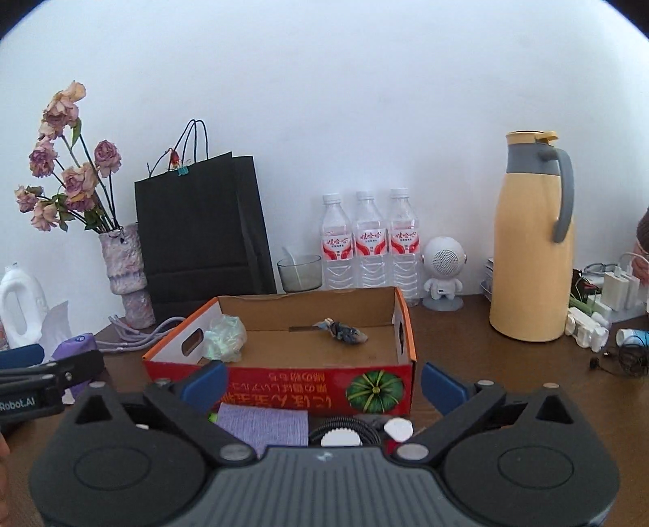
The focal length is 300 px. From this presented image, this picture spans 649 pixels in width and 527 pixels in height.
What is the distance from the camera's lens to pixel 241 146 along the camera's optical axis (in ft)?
1.795

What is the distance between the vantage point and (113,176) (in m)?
0.593

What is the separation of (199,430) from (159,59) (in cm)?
82.2

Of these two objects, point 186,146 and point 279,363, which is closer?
point 279,363

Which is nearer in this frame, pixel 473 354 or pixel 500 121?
pixel 473 354

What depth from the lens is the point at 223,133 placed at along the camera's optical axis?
0.541m

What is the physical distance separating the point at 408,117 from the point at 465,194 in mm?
187

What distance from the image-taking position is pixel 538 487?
0.037 meters

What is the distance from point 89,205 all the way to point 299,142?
44.7cm

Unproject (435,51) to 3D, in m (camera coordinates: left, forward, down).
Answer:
(-0.217, 0.428, -0.480)

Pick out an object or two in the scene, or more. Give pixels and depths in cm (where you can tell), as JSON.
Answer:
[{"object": "glass", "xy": [299, 274]}, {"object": "purple cloth", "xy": [264, 424], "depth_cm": 26.7}, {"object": "small dark blue packet", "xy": [345, 333], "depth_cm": 43.9}, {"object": "yellow flask", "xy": [531, 239], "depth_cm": 34.0}, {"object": "coiled black cable", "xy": [345, 426]}, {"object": "brown table", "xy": [487, 365], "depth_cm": 35.3}]

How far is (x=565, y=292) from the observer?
34.3 cm

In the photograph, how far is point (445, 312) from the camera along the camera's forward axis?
1.718ft

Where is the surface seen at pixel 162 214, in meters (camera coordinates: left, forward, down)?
(0.315, 0.508, -0.151)

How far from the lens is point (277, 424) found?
0.859 feet

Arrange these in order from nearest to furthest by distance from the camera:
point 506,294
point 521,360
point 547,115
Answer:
point 521,360 < point 506,294 < point 547,115

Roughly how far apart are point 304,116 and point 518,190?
0.406 meters

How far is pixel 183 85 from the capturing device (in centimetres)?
50.6
